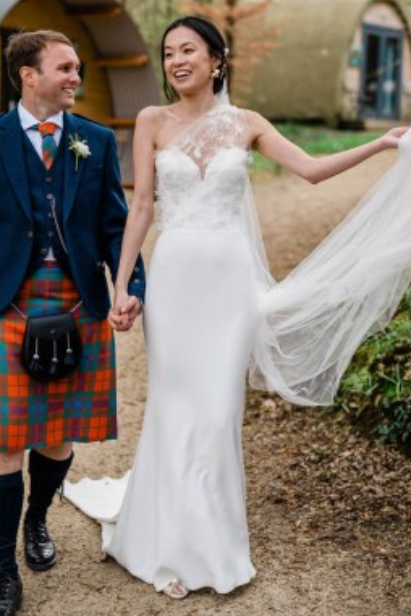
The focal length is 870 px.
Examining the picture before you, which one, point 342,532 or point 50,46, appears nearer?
point 50,46

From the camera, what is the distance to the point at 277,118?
22.2 meters

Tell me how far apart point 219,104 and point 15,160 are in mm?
920

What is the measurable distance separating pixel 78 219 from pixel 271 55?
20180 millimetres

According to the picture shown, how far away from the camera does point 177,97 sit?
12.0ft

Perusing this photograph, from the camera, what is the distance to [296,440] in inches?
192

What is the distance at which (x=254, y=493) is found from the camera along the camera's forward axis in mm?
4318

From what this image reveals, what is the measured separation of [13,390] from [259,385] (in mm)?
1103

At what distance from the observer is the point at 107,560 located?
367 cm

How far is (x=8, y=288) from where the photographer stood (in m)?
3.09

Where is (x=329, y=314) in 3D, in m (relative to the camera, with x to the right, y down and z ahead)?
(0.51, 0.03, 3.62)

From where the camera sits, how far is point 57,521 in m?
4.08

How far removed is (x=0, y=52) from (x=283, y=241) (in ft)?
24.8

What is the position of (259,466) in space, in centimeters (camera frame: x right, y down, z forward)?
(28, 83, 465)

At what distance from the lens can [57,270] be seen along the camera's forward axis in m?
3.20

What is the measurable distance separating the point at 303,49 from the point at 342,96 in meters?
1.80

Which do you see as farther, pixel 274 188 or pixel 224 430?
pixel 274 188

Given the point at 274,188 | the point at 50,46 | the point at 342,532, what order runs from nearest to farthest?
1. the point at 50,46
2. the point at 342,532
3. the point at 274,188

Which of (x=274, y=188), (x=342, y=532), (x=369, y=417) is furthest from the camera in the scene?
(x=274, y=188)

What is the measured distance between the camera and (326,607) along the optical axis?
10.6 feet

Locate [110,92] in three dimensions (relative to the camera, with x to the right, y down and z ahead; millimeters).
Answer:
(-1871, -4254, 16878)

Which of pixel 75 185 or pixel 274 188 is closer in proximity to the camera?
pixel 75 185

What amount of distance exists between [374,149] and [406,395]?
176 cm
